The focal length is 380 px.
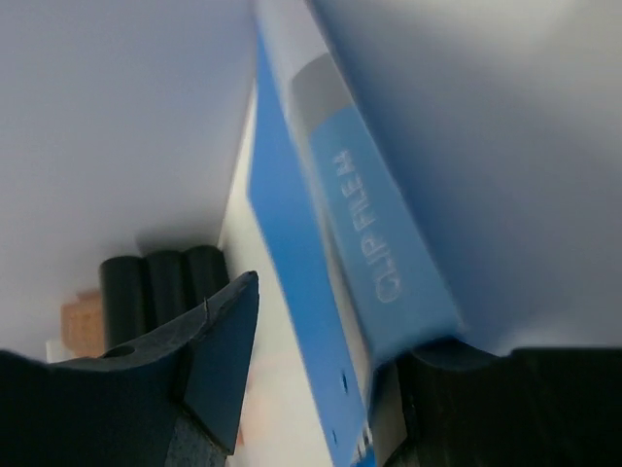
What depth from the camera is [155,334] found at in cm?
8.7

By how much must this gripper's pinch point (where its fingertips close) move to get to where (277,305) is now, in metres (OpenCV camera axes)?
(-0.035, 0.054, 0.229)

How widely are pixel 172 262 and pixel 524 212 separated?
21.68 inches

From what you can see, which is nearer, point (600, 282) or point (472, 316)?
point (600, 282)

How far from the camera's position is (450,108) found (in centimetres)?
13.9

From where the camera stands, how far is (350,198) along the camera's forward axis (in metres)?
0.12

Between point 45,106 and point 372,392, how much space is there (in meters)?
0.37

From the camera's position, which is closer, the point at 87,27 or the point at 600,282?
the point at 600,282

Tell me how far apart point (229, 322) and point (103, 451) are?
53 mm

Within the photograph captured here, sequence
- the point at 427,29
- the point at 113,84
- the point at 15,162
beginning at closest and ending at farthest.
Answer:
the point at 427,29
the point at 113,84
the point at 15,162

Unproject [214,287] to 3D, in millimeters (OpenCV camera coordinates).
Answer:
(-159, 85, 582)

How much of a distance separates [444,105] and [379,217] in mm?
57

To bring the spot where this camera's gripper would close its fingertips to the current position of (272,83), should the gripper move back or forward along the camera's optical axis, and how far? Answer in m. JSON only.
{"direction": "forward", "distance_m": 0.163}

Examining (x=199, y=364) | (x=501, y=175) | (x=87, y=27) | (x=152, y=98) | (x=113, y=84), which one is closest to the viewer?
(x=199, y=364)

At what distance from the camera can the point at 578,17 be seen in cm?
9.4

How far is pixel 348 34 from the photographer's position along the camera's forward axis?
0.20 meters

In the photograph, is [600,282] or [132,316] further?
[132,316]

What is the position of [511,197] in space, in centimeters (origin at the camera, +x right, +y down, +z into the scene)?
(6.1, -1.1, 11.9)

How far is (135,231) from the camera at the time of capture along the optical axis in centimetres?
55.3

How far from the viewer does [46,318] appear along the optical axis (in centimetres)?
76.1

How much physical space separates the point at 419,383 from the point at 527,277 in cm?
8.8

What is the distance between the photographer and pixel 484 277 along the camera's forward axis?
0.14m

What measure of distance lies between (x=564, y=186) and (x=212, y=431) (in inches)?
4.34

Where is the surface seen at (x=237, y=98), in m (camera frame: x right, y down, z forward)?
(-0.081, -0.132, 0.380)

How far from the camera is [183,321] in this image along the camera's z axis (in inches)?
3.76

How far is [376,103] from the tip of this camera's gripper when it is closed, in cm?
9.7

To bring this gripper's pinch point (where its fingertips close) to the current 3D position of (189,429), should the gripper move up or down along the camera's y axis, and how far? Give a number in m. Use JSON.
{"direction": "down", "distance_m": 0.020}
